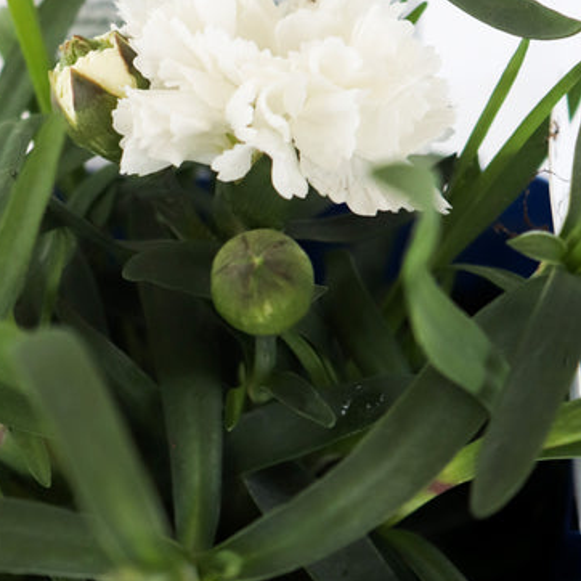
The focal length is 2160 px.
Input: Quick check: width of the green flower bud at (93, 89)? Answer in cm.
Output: Maybe 1.2 cm.
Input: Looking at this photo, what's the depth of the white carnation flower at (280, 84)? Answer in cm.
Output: The camera is 28.1 cm from the white carnation flower at (280, 84).
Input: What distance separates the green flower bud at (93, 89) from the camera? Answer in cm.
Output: Around 29.8 cm.
